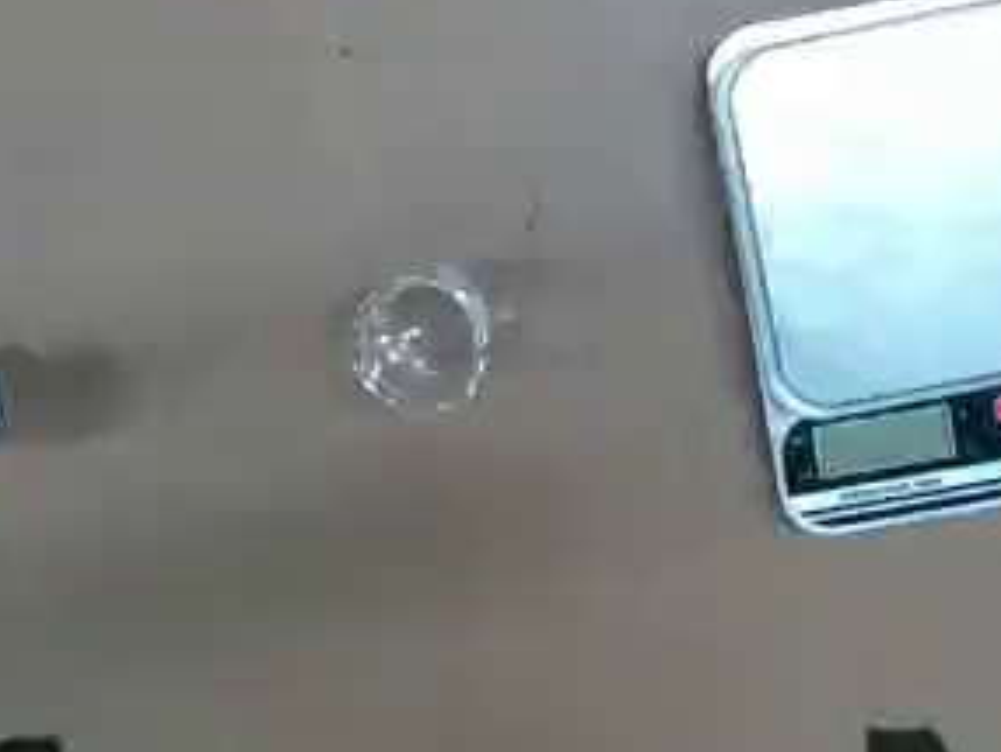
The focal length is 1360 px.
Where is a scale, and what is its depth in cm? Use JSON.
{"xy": [918, 162], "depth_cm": 50.6}
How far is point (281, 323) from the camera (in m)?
0.554
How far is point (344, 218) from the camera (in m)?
0.548
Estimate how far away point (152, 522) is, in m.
0.565
